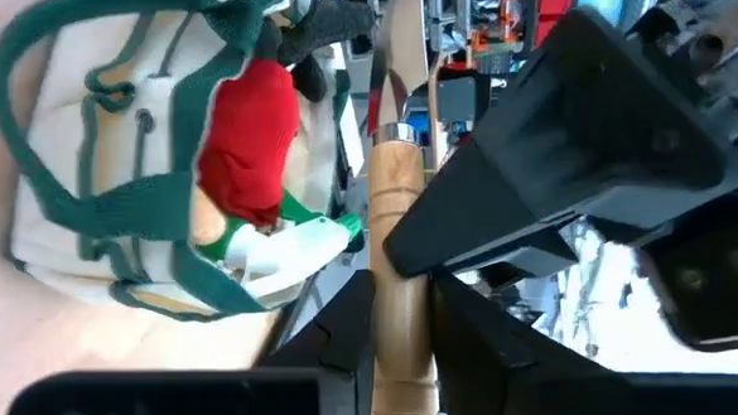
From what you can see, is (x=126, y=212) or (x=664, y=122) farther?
(x=126, y=212)

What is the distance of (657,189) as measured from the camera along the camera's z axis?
0.10 meters

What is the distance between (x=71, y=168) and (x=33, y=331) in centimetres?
11.2

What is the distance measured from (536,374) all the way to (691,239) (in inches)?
4.95

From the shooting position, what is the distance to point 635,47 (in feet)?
0.34

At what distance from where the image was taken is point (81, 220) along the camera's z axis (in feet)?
0.55

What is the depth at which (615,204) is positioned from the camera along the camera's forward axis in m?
0.11

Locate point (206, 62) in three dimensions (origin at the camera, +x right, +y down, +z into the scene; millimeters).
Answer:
(-73, -65, 182)

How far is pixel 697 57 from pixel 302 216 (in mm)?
204

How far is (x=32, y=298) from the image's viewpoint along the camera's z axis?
21.8cm

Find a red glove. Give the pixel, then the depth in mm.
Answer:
(250, 139), 217 mm

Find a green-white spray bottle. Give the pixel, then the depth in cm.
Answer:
(292, 246), 22.9 cm

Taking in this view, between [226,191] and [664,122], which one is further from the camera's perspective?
[226,191]

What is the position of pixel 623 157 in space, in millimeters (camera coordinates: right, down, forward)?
(60, -12, 98)

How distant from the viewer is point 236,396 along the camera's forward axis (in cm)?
3.5

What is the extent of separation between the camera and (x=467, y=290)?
91 mm

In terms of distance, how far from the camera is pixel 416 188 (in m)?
0.11

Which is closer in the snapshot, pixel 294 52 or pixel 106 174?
pixel 106 174
